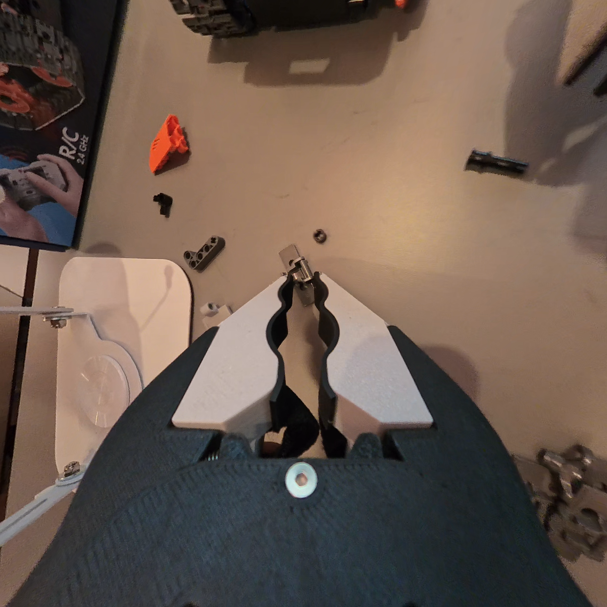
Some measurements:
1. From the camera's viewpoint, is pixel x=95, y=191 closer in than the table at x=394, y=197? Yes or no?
no
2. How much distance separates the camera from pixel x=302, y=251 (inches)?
approx. 6 inches
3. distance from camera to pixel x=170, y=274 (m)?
approx. 0.19 meters
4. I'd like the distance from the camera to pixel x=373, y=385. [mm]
approx. 72 millimeters
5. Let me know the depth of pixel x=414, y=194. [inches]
approx. 5 inches
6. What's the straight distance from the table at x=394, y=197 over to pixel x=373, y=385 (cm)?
approx. 11 centimeters
